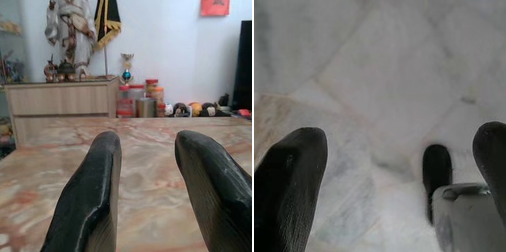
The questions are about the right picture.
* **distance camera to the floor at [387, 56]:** 27 inches
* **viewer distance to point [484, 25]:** 26 inches
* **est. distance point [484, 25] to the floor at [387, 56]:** 10 inches
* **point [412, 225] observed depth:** 27 inches
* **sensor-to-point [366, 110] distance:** 27 inches
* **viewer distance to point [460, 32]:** 26 inches
